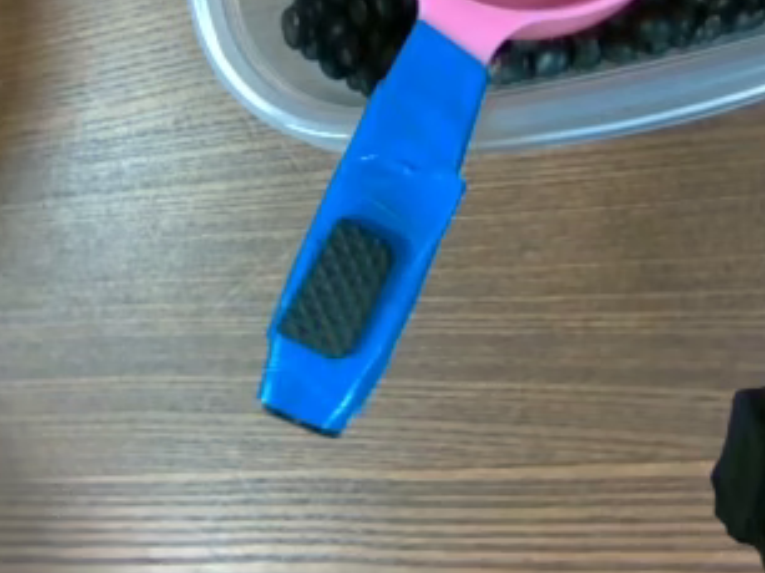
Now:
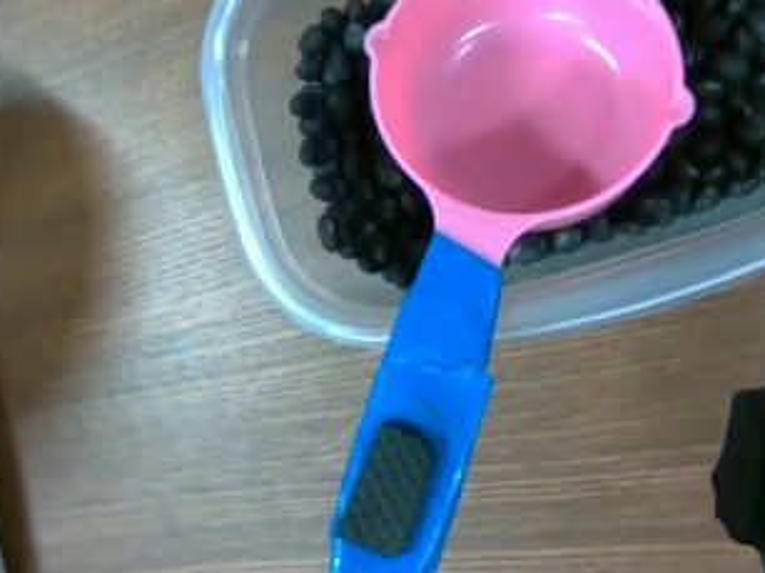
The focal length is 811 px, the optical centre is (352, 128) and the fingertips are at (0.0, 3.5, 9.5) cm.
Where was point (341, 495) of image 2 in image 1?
[283, 299]
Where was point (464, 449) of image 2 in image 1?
[423, 253]
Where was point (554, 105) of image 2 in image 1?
out of view
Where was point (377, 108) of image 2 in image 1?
out of view
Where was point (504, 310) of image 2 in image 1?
[484, 111]
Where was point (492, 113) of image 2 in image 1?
out of view
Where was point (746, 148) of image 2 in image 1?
out of view
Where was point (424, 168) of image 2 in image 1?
out of view
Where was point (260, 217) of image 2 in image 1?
[221, 4]
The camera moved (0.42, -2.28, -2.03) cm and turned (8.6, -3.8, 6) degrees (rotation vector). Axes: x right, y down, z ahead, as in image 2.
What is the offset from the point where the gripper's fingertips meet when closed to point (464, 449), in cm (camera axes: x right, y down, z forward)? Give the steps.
Same point in image 1: (423, 253)
Lens distortion: small
Without the rotation = (423, 253) rotated by (-8.6, 3.8, -6) degrees = (501, 372)
Shift in y = 372 − 449 = -77 px
Pixels from centre = 372 − 128 = 244 px
Depth = (focal length × move down − pixels from centre × move ahead) / shift = (811 × (-2.28) − 244 × (-2.03)) / (-77) = (-1849.08 − (-495.32)) / (-77) = -1353.76 / (-77) = 17.6 cm
Right of the camera = (x − centre x) × depth / focal length = (464 − 352) × 17.6 / 811 = 2.4 cm
Down from the camera = (y − centre y) × depth / focal length = (449 − 128) × 17.6 / 811 = 7.0 cm
From the fingertips = (right, down, depth) − fingertips = (2.4, 7.0, 17.6) − (0.0, 3.5, 9.5) = (2.4, 3.5, 8.1) cm
Would closing now pinch that exact spot? no
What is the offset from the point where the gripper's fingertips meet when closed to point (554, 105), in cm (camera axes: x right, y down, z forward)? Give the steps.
Same point in image 1: out of view, so can't triangulate
Depth ≈ 22.1 cm
Right of the camera = (x − centre x) × depth / focal length = (554 − 352) × 22.1 / 811 = 5.5 cm
Down from the camera = (y − centre y) × depth / focal length = (105 − 128) × 22.1 / 811 = -0.6 cm
From the fingertips = (right, down, depth) − fingertips = (5.5, -0.6, 22.1) − (0.0, 3.5, 9.5) = (5.5, -4.1, 12.6) cm
Would closing now pinch that exact spot? no
